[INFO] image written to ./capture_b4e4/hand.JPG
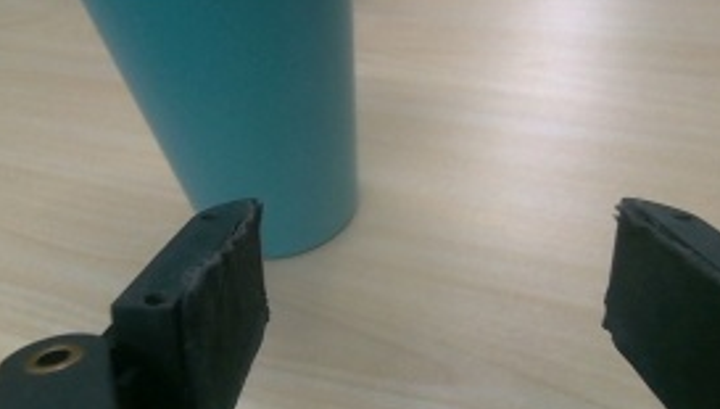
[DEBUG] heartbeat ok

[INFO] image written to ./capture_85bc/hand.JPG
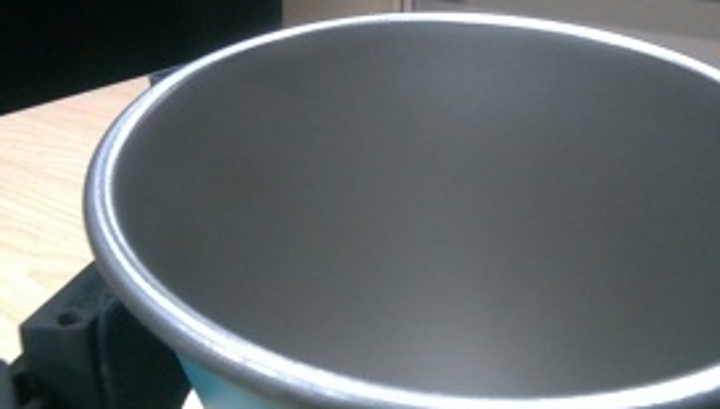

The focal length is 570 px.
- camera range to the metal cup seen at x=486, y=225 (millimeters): 144
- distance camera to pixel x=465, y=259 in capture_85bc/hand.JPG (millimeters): 150
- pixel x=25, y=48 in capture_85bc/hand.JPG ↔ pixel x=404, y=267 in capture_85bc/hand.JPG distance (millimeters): 1383
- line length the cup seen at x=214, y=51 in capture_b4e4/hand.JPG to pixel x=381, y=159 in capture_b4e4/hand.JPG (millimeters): 111
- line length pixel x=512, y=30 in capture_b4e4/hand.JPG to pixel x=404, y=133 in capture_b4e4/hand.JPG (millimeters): 123
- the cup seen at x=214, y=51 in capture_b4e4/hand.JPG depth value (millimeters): 144
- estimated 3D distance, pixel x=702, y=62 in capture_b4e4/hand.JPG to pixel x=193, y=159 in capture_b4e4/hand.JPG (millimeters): 252
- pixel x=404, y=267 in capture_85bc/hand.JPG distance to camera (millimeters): 154
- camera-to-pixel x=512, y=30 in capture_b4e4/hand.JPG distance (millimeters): 330
